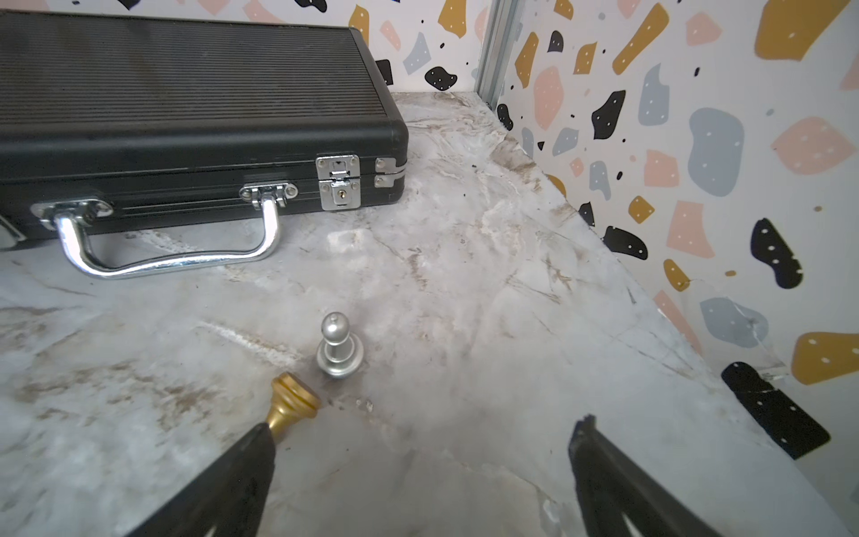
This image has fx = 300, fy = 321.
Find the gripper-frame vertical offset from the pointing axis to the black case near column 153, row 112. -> It's 8.4 cm up.
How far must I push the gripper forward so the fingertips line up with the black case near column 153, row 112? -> Roughly 13.0 cm ahead of the tips.
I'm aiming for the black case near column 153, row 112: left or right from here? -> The black case near column 153, row 112? left.
